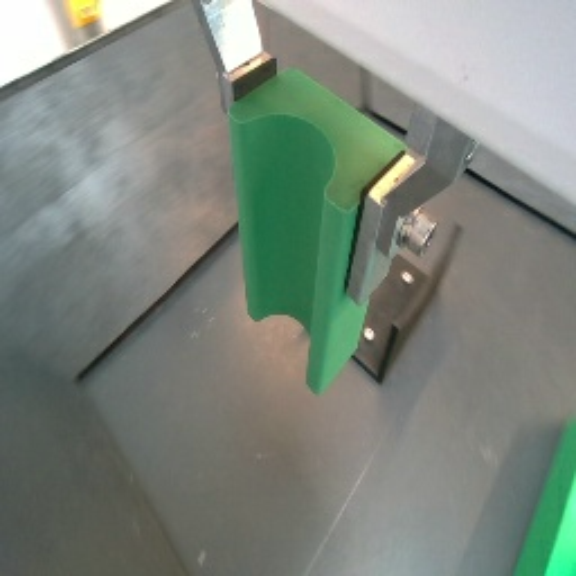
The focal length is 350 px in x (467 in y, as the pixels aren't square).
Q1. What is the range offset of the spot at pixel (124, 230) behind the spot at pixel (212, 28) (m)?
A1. Roughly 0.247 m

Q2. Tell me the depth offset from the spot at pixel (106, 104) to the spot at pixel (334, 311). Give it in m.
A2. Roughly -0.231 m

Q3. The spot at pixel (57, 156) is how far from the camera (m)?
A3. Roughly 0.348 m

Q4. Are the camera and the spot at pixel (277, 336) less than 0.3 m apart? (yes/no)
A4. No

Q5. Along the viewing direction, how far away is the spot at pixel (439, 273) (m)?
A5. Roughly 0.342 m

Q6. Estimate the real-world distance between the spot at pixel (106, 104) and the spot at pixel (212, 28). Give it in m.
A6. Roughly 0.302 m

